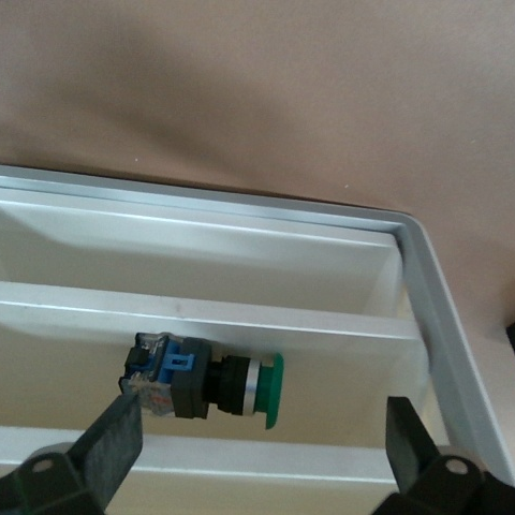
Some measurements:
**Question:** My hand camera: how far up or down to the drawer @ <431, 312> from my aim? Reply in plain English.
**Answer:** Jog 1.2 in up.

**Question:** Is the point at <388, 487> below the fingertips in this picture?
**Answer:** Yes.

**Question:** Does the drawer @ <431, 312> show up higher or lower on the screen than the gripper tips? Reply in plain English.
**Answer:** The drawer @ <431, 312> is higher in the photo.

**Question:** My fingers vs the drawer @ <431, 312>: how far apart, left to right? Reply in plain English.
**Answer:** From here, 3.3 in right.

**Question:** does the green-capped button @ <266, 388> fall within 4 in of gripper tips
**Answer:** yes

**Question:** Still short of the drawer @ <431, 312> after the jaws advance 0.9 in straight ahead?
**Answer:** yes

